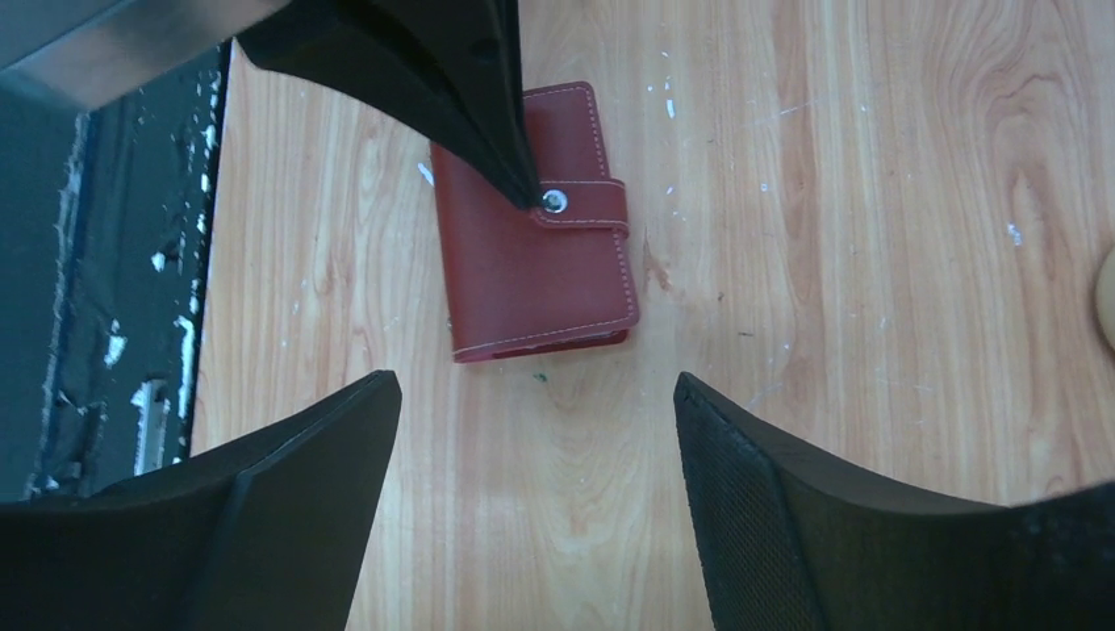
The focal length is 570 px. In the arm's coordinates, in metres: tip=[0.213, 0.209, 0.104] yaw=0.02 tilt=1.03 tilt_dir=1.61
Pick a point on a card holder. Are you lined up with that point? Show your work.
Card holder: pixel (539, 285)
Where the gripper would land if it went straight down: (545, 392)
Offset right in the image ≈ -0.001 m
Offset up in the image ≈ 0.040 m
Image right, in the arm's axes = (cos(yaw), sin(yaw)) = (cos(0.02), sin(0.02)) = (1.000, 0.020)
Image up, in the arm's axes = (-sin(yaw), cos(yaw)) = (-0.020, 1.000)
Move = offset right × image right + offset up × image up = -0.001 × (1.000, 0.020) + 0.040 × (-0.020, 1.000) = (-0.002, 0.040) m
New position = tip + move = (0.213, 0.209) + (-0.002, 0.040) = (0.211, 0.249) m
Distance to move = √((-0.002)² + 0.040²) = 0.040 m
Lined up (within 0.02 m)? 0.040 ≥ 0.02, so no
